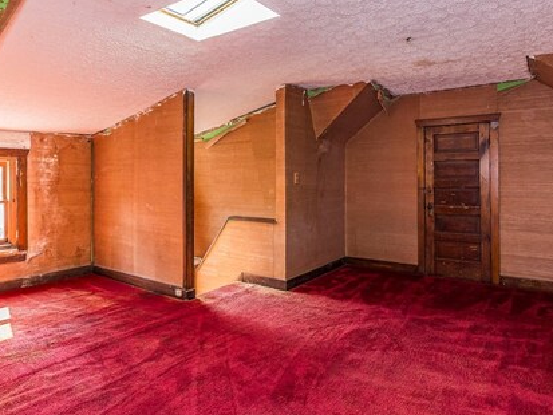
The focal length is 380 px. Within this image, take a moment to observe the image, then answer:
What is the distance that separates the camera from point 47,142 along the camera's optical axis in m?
4.71

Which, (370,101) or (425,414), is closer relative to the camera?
(425,414)

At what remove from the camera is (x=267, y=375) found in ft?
8.27

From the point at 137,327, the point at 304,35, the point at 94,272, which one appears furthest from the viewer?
the point at 94,272

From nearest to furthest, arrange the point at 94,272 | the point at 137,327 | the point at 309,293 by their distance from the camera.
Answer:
the point at 137,327 < the point at 309,293 < the point at 94,272

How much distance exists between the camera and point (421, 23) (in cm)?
256

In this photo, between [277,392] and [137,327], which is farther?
[137,327]

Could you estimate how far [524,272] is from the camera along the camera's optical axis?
4.37m

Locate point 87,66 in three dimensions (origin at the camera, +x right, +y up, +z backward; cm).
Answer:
(-148, 111, -294)

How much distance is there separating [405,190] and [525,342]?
2409mm

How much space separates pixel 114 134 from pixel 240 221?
1919 millimetres

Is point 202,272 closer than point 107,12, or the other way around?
point 107,12

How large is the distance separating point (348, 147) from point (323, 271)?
5.81 feet

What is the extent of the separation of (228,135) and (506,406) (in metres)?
4.50

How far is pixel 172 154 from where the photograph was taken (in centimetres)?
403

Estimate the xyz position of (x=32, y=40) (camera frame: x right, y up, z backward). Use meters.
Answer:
(-1.59, 1.10, -2.45)

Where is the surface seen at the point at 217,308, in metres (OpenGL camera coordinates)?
(-0.57, -0.97, -3.80)

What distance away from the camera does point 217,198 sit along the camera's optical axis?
584 centimetres

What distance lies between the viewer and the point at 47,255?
15.8 feet

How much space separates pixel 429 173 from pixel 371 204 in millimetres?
870

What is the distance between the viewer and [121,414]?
214cm

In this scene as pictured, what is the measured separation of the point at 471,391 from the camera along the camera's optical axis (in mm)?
2325

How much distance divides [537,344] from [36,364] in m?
3.60
